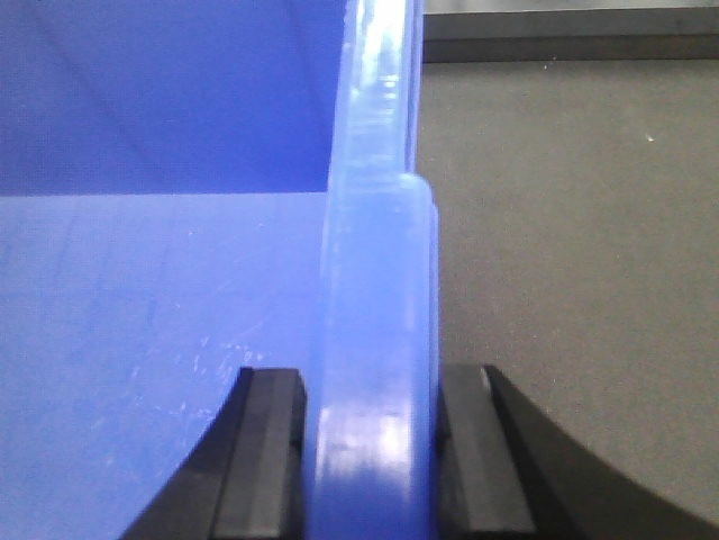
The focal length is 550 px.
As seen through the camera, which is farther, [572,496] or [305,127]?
[305,127]

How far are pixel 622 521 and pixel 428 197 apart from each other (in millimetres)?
64

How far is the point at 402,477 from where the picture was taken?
87mm

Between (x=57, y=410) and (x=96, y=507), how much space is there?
5.3 centimetres

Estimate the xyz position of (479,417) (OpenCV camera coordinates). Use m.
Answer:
(0.020, 0.028, 0.093)

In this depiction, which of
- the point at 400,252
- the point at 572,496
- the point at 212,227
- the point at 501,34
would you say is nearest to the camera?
the point at 572,496

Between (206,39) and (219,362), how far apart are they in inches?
5.90

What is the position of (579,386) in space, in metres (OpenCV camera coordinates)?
(0.207, 0.127, 0.526)

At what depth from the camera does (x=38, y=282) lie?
30.8cm

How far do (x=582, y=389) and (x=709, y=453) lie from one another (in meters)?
0.109

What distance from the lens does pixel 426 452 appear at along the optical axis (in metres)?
0.091

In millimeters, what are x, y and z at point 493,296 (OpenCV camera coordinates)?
(143, 48, 591)

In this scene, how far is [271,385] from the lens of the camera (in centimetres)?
10.2

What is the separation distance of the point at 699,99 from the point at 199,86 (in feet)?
2.355

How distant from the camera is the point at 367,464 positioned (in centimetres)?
8.8

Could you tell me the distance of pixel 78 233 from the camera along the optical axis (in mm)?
319

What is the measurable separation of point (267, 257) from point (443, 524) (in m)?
0.228

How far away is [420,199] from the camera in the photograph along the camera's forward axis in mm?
109

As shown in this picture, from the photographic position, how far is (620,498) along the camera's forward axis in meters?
0.069

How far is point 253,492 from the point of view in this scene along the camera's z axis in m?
0.078

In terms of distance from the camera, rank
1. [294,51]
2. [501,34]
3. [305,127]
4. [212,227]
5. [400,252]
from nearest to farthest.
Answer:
[400,252], [294,51], [305,127], [212,227], [501,34]

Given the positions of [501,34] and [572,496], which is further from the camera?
[501,34]

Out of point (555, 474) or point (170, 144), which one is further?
point (170, 144)
